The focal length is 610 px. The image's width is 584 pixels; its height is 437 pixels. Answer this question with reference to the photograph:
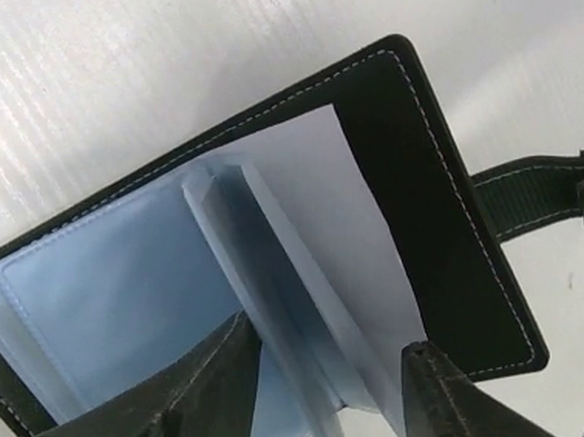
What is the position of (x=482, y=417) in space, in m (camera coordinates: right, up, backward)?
(0.029, -0.030, -0.086)

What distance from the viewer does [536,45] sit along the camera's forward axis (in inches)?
9.29

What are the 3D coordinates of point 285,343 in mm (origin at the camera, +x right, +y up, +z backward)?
(-2, -35, -167)

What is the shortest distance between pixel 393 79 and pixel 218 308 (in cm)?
8.4

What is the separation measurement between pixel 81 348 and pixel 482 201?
0.377 feet

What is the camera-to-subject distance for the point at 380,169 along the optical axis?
6.06 inches

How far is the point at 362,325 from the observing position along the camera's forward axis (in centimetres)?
15.7

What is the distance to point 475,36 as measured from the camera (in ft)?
0.74

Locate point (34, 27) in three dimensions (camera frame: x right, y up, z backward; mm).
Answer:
(-67, 50, -173)

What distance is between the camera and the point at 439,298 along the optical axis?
158 millimetres

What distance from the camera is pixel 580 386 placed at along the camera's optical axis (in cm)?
25.3

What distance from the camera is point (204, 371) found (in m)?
0.11

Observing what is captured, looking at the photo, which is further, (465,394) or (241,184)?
(241,184)

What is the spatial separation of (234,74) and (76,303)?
0.08 meters

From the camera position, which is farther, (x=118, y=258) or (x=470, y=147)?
(x=470, y=147)

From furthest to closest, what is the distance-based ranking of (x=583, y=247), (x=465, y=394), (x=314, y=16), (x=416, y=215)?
(x=583, y=247) > (x=314, y=16) > (x=416, y=215) > (x=465, y=394)

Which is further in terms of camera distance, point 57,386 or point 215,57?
point 215,57

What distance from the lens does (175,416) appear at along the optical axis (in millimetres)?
91

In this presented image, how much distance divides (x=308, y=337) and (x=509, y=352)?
0.06 m

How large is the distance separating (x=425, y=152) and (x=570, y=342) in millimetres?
152

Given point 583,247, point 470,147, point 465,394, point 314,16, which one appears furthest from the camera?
point 583,247

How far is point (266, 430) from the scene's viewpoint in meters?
0.19
